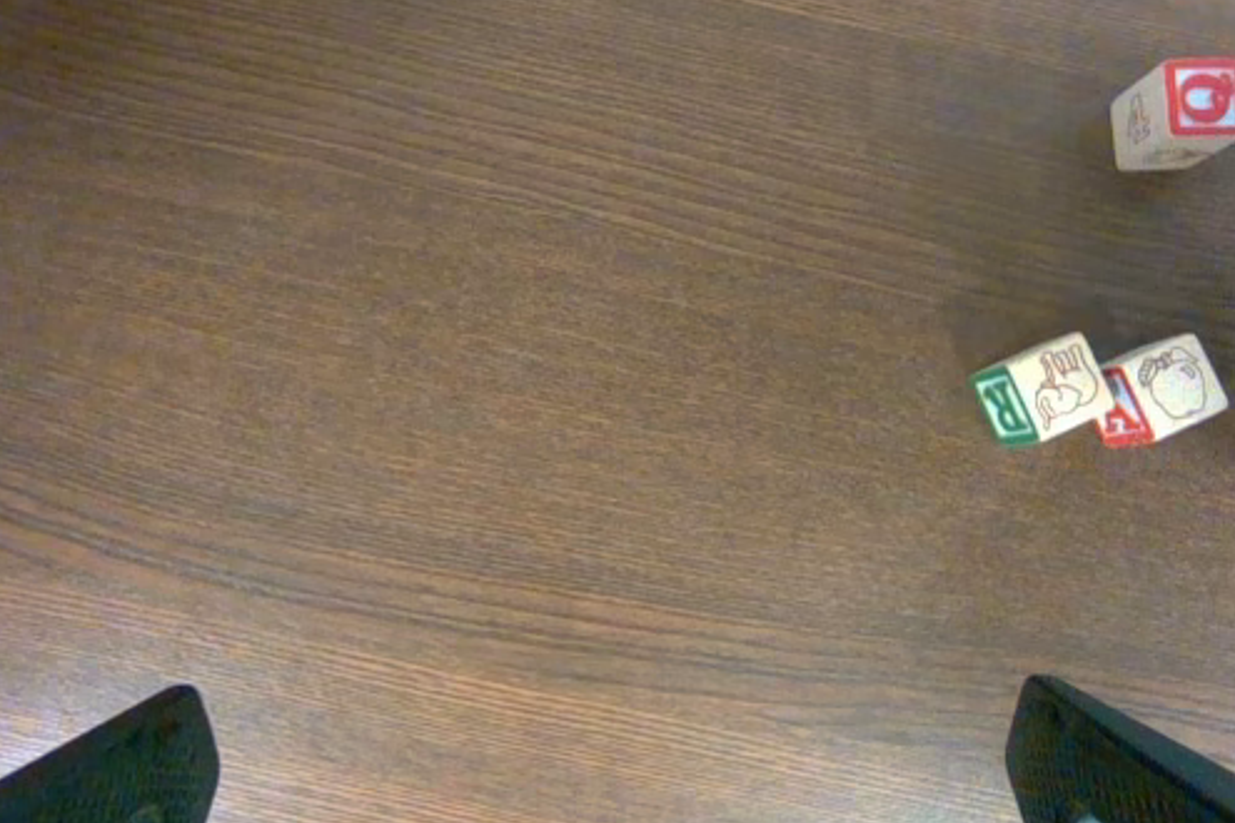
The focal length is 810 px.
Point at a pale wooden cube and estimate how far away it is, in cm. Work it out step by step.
Location: (1161, 380)
Endpoints: (1135, 352), (1171, 434)
Size in the image = sqrt((1171 - 1135)^2 + (434 - 352)^2) = 90 px
True size: about 3.2 cm
Depth = focal length * true size / size in the image = 810 * 3.2 / 90 = 28.8 cm
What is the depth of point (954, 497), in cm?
31.0
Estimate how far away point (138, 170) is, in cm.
31.0
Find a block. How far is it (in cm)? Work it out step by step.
Location: (1178, 115)
Endpoints: (1175, 59), (1184, 169)
Size in the image = sqrt((1184 - 1175)^2 + (169 - 59)^2) = 110 px
True size: about 4.2 cm
Depth = focal length * true size / size in the image = 810 * 4.2 / 110 = 30.9 cm
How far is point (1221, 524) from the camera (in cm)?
31.3
